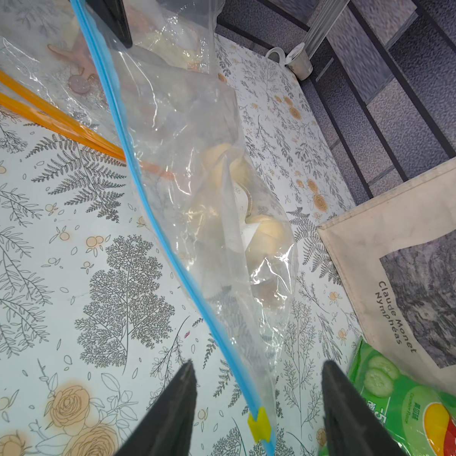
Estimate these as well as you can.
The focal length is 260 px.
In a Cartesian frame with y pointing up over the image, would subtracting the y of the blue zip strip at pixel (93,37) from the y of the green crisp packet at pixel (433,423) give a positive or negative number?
Negative.
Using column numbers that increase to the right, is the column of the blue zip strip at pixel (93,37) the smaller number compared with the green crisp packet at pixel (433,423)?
Yes.
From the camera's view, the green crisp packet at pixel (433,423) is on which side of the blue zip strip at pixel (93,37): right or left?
Right.
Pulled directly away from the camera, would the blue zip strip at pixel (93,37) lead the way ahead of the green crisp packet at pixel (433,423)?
No.
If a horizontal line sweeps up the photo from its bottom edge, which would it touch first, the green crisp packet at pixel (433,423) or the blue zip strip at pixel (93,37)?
The green crisp packet.
